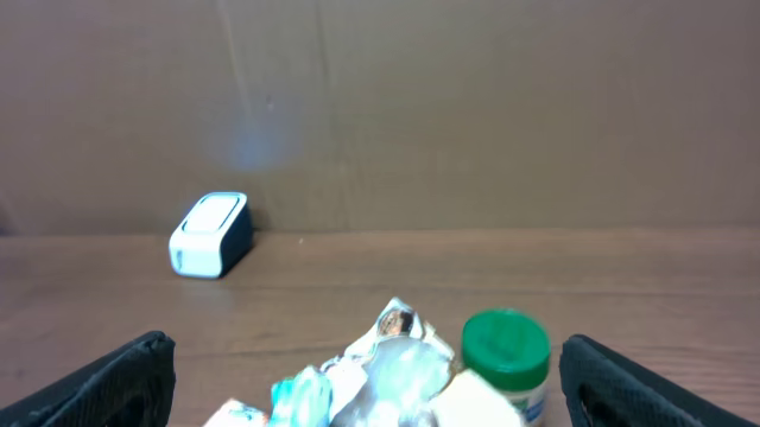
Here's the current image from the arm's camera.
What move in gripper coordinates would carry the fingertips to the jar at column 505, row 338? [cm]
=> 9.8cm right, 14.0cm down and 15.7cm forward
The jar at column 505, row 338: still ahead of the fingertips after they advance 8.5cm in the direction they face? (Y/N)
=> Y
